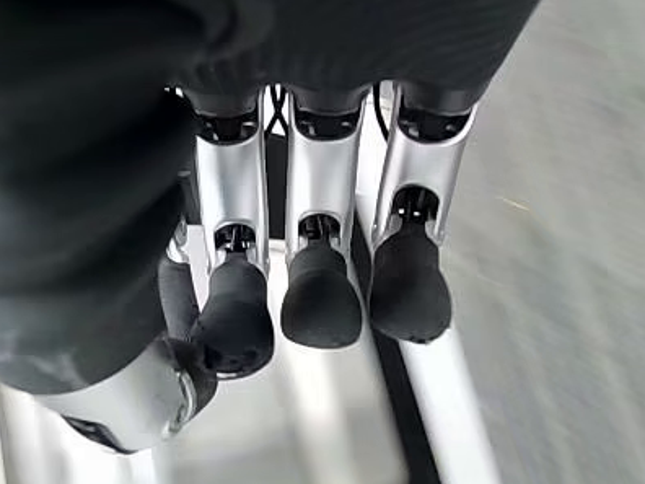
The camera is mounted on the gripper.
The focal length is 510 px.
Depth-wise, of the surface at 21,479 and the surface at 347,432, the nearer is the surface at 21,479.
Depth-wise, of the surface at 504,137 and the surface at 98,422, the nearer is the surface at 98,422.
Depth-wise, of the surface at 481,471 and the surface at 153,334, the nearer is the surface at 153,334.
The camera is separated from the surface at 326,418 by 50 cm.
